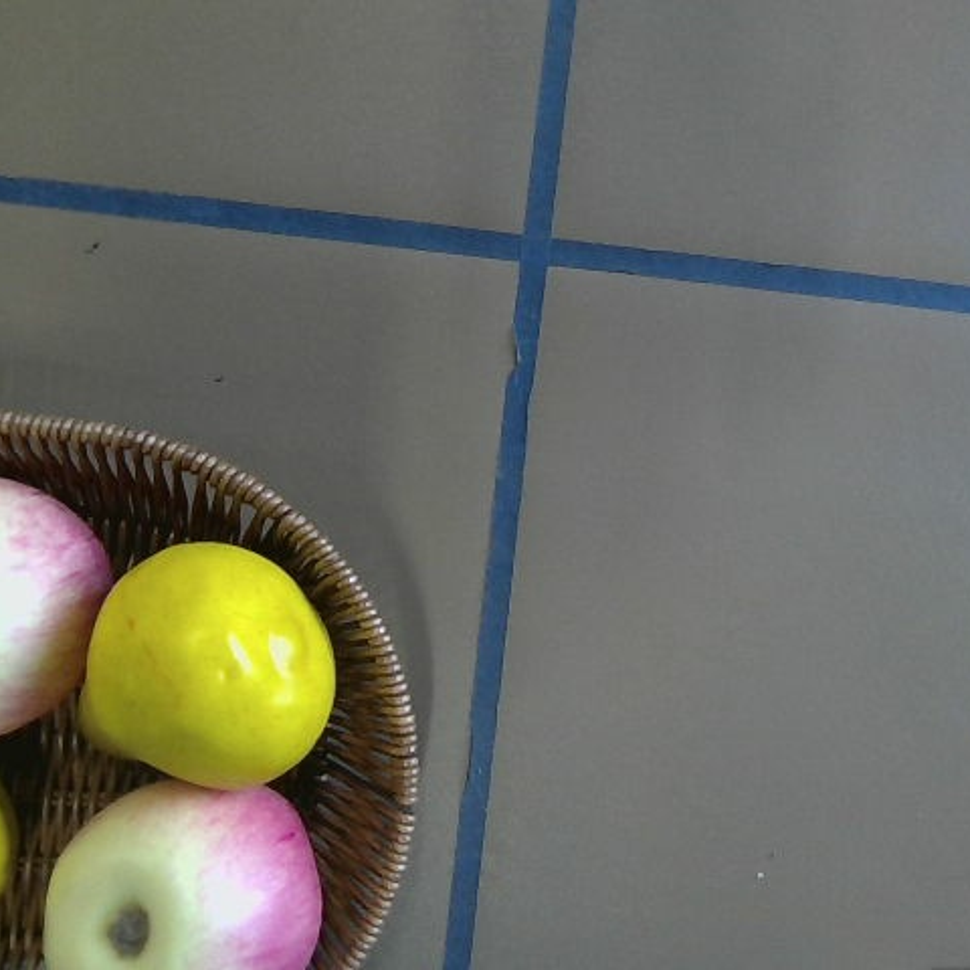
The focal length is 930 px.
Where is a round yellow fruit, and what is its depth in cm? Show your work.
Location: (209, 688)
Edge pixels: (96, 625), (330, 703)
Span in the image = √((330 - 96)² + (703 - 625)²) = 247 px
Physical span ≈ 7.2 cm
Depth = focal length · physical span / span in the image = 930 · 7.2 / 247 = 27.1 cm
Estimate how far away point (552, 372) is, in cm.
34.8
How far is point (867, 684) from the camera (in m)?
0.358
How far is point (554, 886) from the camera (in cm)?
35.6
